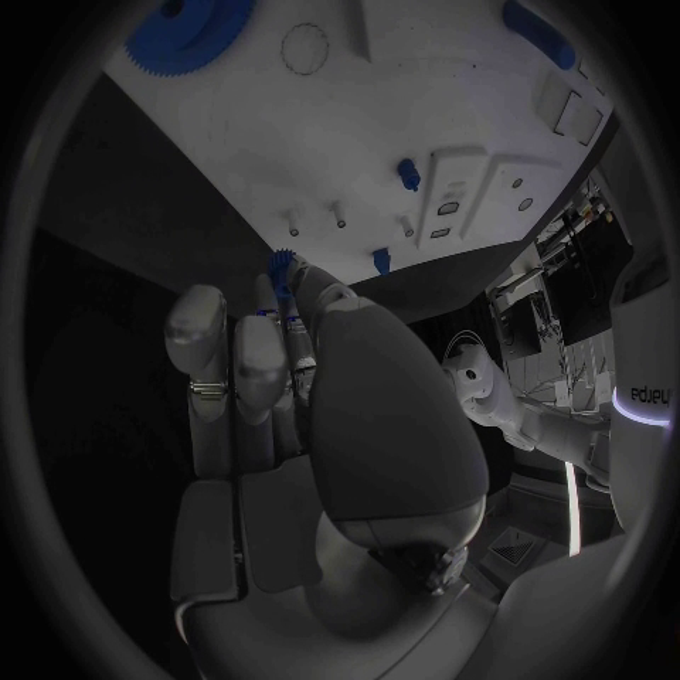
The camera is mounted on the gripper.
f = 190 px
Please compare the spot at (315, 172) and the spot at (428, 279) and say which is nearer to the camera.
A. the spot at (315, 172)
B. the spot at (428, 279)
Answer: A
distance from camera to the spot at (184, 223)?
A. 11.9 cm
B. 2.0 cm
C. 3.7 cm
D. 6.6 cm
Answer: A
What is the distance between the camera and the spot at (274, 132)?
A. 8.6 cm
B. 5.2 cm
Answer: A
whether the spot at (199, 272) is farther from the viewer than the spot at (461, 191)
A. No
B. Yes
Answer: B
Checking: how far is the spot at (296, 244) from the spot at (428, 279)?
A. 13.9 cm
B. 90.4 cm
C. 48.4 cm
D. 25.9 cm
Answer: D
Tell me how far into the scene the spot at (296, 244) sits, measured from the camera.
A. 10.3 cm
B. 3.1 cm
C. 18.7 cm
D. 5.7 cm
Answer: C
